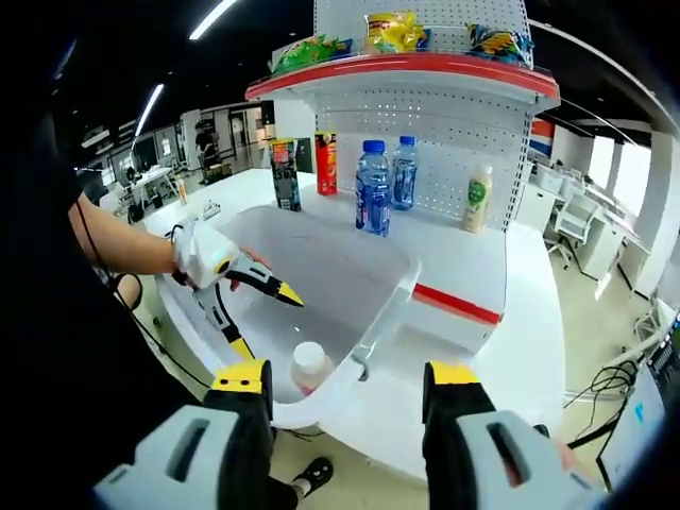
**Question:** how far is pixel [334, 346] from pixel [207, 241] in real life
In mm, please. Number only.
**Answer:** 328

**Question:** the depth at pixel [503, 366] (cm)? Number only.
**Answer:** 36.9

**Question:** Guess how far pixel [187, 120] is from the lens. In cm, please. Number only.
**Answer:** 430.5

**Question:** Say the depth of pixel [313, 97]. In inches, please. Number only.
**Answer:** 25.4

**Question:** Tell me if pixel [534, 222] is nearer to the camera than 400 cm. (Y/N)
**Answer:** Y.

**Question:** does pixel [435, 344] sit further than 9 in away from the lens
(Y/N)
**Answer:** Y.

